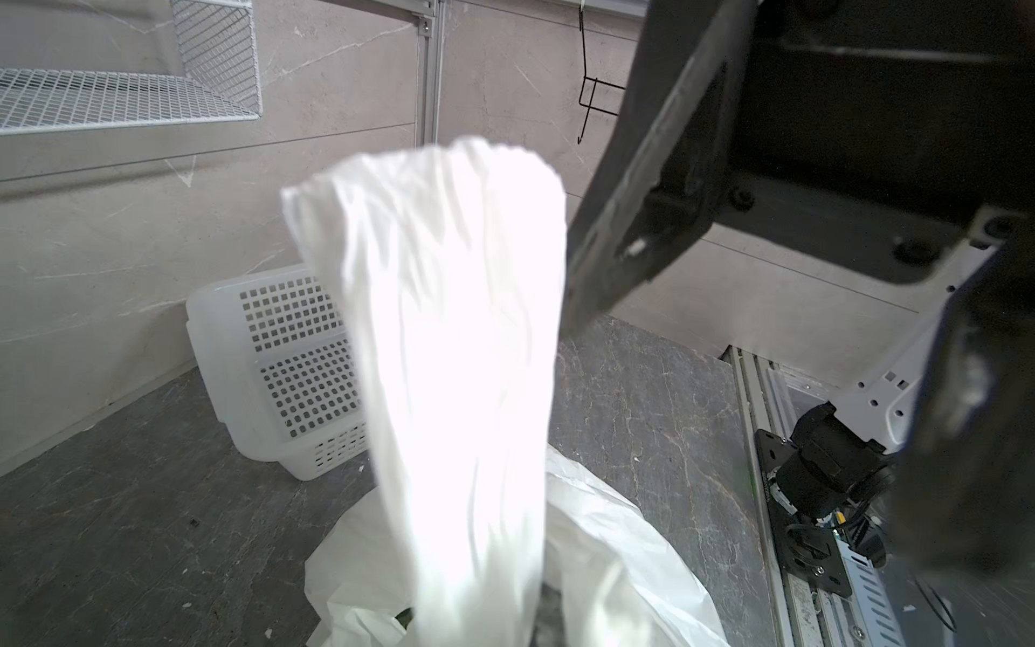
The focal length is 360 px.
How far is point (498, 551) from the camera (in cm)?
7.1
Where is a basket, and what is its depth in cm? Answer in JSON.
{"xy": [263, 322], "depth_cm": 46.5}
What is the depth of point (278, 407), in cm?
42.9
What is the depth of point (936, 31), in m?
0.064
